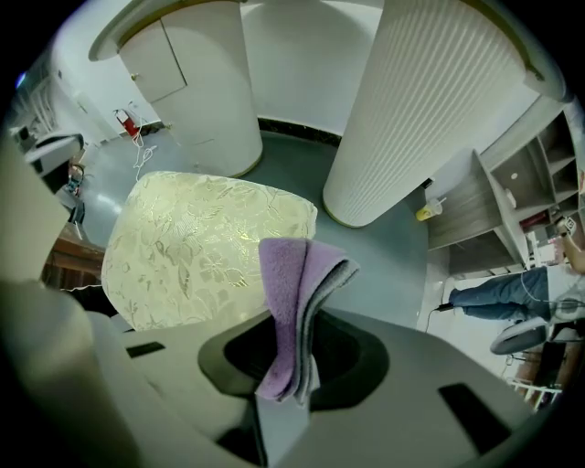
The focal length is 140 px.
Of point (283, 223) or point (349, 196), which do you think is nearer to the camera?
point (283, 223)

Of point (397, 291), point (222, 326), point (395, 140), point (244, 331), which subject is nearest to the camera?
point (244, 331)

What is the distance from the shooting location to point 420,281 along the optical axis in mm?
548

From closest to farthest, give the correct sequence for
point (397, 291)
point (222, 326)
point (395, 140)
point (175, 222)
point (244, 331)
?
1. point (244, 331)
2. point (222, 326)
3. point (175, 222)
4. point (395, 140)
5. point (397, 291)

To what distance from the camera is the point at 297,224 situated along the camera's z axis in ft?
0.482

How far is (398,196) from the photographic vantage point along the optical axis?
34.0cm

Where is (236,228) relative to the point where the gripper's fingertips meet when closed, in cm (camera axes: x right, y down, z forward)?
(-5.3, -6.1, 2.9)

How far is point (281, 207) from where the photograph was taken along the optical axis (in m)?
0.147

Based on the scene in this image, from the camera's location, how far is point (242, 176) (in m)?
0.671

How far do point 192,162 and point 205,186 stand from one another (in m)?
0.587

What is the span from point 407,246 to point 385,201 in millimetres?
402

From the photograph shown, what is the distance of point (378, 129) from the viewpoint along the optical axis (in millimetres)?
220

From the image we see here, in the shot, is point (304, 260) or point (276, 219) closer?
point (304, 260)

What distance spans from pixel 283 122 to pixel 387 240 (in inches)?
34.91

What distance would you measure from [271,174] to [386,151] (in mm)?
564

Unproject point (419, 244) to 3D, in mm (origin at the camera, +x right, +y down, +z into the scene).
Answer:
(681, 45, 601)

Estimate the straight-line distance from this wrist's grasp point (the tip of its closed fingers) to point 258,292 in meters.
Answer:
0.029

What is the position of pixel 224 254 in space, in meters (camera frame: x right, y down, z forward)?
(-0.069, 0.018, 0.127)

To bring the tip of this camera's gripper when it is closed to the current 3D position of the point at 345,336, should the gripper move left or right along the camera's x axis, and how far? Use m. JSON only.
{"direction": "right", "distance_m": 0.033}

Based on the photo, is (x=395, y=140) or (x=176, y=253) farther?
(x=395, y=140)

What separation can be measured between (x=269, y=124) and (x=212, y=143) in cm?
49.1

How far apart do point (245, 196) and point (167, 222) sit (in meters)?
0.105

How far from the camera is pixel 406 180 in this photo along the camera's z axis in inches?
10.86

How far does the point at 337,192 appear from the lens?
49.1 cm

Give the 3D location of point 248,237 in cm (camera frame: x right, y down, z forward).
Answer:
(-4.6, 0.1, 13.3)

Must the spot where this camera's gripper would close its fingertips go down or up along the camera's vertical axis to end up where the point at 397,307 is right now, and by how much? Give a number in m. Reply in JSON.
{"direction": "down", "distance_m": 0.280}

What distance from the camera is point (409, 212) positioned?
2.125 ft
